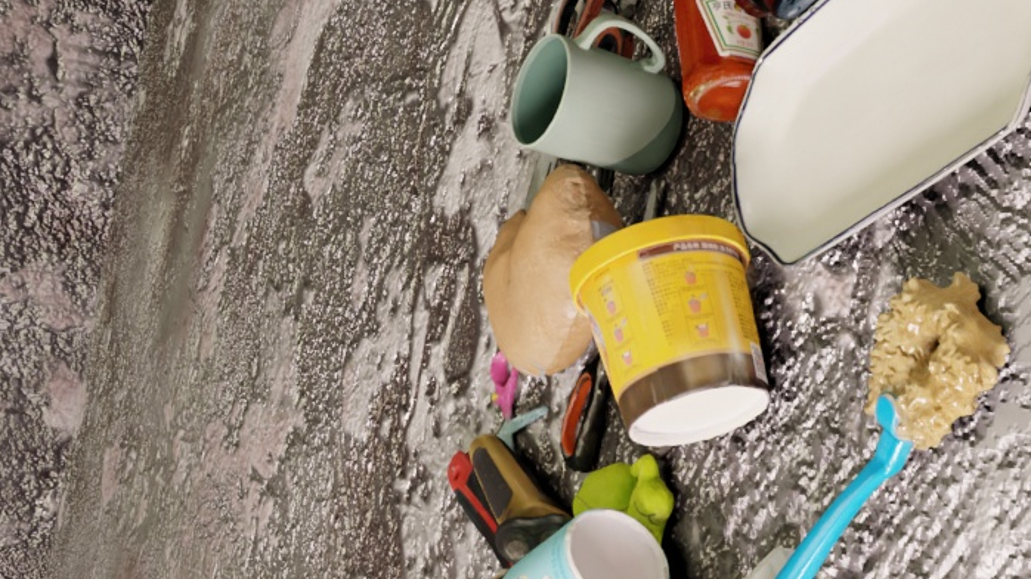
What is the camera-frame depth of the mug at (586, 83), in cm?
99.1
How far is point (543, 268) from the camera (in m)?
1.00
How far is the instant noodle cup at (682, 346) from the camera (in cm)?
86.5
